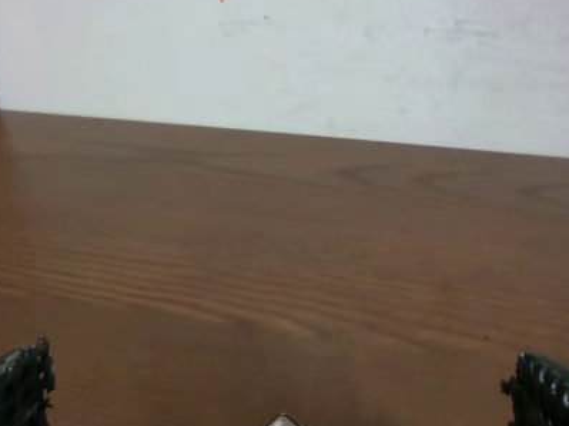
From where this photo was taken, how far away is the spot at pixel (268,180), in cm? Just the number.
51.6
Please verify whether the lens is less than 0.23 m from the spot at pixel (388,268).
No.
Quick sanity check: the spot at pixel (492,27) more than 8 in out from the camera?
Yes.
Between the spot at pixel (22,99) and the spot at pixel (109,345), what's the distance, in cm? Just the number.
52.9
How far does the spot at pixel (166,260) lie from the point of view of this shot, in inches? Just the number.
15.4
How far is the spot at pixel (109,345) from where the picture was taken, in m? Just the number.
0.312
